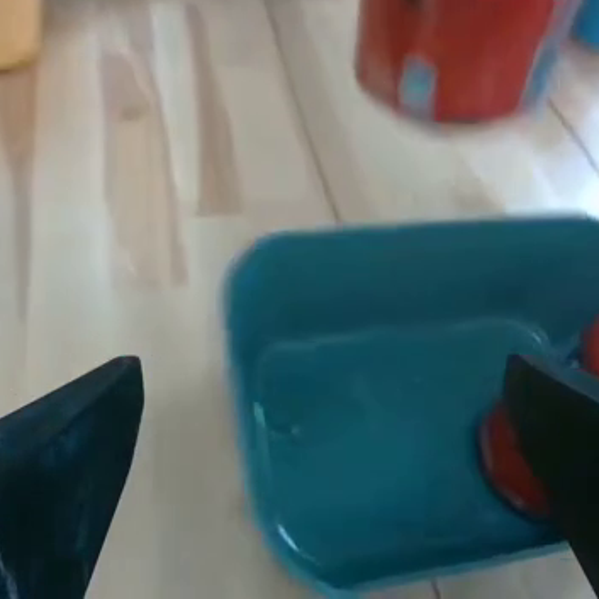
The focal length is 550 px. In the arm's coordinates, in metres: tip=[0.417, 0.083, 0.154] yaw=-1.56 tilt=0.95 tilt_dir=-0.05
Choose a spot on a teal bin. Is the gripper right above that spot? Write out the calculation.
Teal bin: at (380, 316)
Going straight down, the gripper lands at: (279, 539)
Gap right in the image ≈ 0.054 m
Gap up in the image ≈ 0.112 m
Image right, in the arm's axes = (cos(yaw), sin(yaw)) = (cos(-1.56), sin(-1.56)) = (0.011, -1.000)
Image up, in the arm's axes = (-sin(yaw), cos(yaw)) = (1.000, 0.011)
Move = gap right * image right + gap up * image up = 0.054 * (0.011, -1.000) + 0.112 * (1.000, 0.011) = (0.113, -0.053) m
Target = tip + move = (0.417, 0.083) + (0.113, -0.053) = (0.530, 0.030) m
Distance to move = sqrt(0.113^2 + (-0.053)^2) = 0.125 m
Lined up (within 0.02 m)? 0.125 >= 0.02, so no
